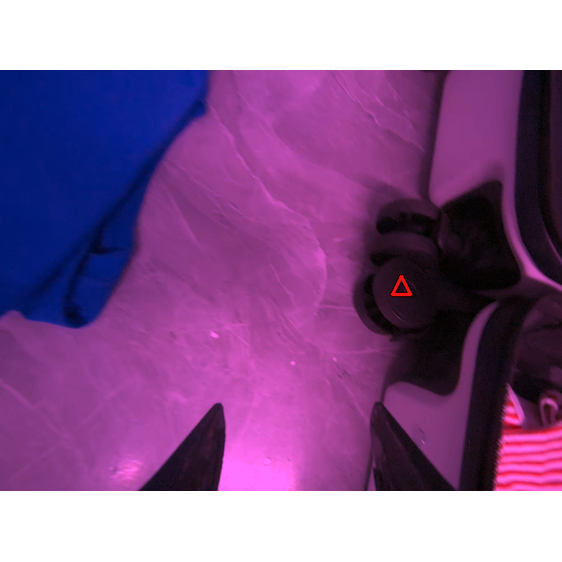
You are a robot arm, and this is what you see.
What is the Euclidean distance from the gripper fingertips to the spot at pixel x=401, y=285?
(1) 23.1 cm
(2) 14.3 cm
(2)
